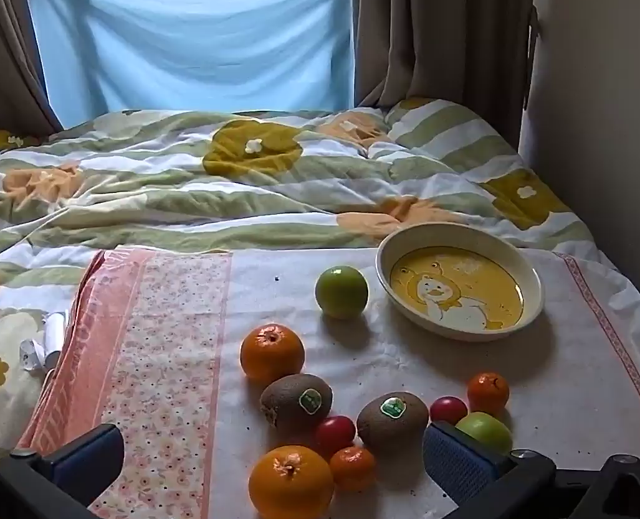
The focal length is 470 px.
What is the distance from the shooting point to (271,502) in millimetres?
291

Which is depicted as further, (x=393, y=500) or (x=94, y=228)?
(x=94, y=228)

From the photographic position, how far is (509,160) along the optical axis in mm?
1202

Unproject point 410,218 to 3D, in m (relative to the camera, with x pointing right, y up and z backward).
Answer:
(0.200, 0.092, -1.009)

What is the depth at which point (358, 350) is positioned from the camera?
0.462m

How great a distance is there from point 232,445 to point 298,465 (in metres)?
0.085

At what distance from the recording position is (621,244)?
3.547 ft

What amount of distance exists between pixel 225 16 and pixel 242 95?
0.316 metres

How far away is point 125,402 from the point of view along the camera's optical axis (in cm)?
39.6

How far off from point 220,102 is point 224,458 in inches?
60.49

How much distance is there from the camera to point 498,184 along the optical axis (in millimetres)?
1152

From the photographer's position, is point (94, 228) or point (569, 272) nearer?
point (569, 272)

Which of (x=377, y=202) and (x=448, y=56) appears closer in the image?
(x=377, y=202)

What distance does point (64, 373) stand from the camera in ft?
1.266

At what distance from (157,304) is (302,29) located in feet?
4.564

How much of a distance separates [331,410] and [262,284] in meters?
0.193

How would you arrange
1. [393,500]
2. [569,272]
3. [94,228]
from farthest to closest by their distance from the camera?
1. [94,228]
2. [569,272]
3. [393,500]

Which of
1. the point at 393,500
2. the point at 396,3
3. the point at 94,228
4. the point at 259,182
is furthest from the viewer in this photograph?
the point at 396,3

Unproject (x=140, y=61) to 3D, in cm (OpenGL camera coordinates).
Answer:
(-64.3, 76.5, -153.9)

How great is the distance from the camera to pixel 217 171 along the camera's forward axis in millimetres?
1141

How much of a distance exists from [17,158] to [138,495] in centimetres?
127.1

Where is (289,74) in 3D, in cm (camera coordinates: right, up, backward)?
(-10.0, 69.6, -164.7)

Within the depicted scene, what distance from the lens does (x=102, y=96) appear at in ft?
5.208
